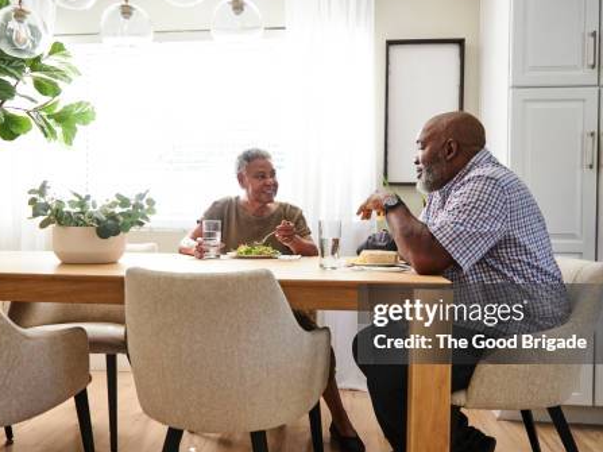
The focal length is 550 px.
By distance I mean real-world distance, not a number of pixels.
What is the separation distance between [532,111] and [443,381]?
66.9 inches

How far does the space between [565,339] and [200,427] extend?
3.54ft

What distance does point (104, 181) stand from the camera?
3572 millimetres

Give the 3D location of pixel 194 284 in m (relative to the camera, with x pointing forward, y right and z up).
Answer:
(1.30, -0.25, -0.14)

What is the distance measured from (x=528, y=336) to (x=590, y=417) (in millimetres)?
1416

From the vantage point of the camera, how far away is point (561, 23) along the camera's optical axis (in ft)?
8.74

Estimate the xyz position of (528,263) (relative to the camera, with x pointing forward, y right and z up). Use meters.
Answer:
(1.74, 0.71, -0.12)

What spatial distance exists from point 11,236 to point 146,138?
1.08m

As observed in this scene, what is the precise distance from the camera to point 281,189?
343 centimetres

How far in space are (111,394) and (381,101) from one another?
2238 mm

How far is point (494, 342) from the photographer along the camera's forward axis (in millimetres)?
1721

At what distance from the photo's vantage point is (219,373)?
4.42 ft

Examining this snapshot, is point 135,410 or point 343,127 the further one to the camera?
point 343,127

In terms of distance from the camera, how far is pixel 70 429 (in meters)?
2.41

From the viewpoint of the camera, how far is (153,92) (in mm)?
3573

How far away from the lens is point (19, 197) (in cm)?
351

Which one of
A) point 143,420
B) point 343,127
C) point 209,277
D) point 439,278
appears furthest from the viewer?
point 343,127

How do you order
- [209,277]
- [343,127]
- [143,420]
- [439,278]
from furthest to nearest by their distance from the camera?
1. [343,127]
2. [143,420]
3. [439,278]
4. [209,277]

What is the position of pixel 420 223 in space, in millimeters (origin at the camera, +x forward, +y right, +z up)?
(1662, 354, 8)

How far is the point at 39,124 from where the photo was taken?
3.17 meters

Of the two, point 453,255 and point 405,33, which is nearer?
point 453,255

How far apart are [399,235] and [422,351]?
357 mm

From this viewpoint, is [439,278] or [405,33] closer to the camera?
[439,278]
